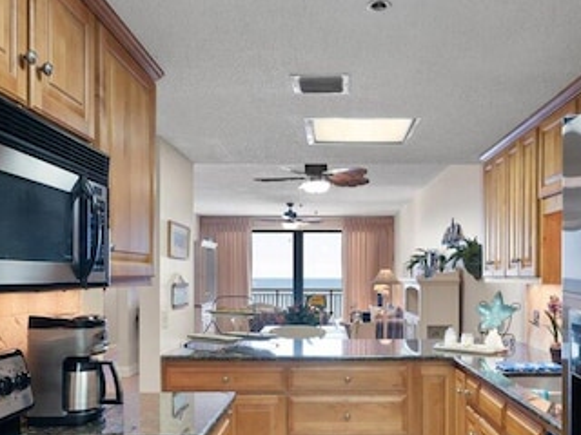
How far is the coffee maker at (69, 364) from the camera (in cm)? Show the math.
Edges: (74, 316), (74, 425)
Real size ≈ 33.5 cm
Size in pixels = 425 − 316 = 109 px
Focal length ≈ 620 px
Distance = focal length × real size / size in pixels = 620 × 33.5 / 109 = 190.6 cm
